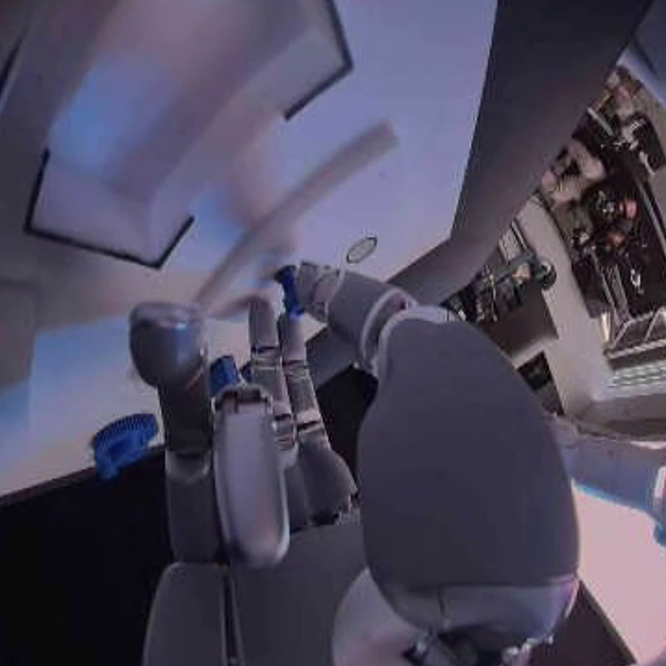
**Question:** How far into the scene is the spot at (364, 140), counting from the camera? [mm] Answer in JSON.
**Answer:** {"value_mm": 88}

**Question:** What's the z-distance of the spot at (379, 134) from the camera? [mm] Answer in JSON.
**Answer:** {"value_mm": 89}

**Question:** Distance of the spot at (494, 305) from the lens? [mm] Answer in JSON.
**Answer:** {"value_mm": 1291}

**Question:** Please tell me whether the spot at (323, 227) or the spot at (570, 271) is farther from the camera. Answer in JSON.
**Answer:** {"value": "spot at (570, 271)"}

